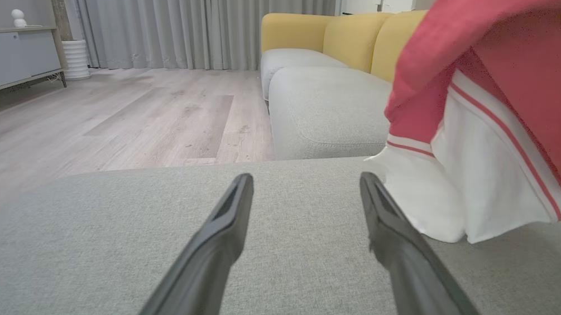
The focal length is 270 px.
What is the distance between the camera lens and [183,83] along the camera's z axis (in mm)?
2665

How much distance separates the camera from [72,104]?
1987mm

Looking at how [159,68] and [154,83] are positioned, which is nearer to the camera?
[154,83]

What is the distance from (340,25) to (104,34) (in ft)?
8.896

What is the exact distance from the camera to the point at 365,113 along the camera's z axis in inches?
28.50

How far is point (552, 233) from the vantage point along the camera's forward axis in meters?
0.266

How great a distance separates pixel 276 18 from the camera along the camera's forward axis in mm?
2594

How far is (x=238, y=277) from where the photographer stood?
23.2cm

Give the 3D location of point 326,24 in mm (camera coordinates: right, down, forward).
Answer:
(432, -1249, 2532)

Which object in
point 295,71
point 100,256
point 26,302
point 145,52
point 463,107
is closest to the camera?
point 463,107

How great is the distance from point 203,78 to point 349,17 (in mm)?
1586

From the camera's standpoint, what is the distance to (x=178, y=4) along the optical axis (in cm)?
316.3

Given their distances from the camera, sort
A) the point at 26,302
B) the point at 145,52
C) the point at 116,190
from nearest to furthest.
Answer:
the point at 26,302
the point at 116,190
the point at 145,52

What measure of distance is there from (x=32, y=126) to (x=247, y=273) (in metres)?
1.942

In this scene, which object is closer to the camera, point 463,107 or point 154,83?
point 463,107

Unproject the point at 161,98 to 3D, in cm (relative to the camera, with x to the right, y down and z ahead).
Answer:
(-90.3, -45.3, 216.6)

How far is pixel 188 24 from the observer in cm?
325.3

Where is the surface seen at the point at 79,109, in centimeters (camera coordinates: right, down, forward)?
(-133.2, -31.9, 189.9)

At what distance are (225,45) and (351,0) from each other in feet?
5.104

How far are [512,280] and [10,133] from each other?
2.089 meters

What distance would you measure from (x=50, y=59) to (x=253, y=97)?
5.261 ft

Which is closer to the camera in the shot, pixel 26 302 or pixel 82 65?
pixel 26 302

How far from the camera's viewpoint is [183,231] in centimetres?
28.7
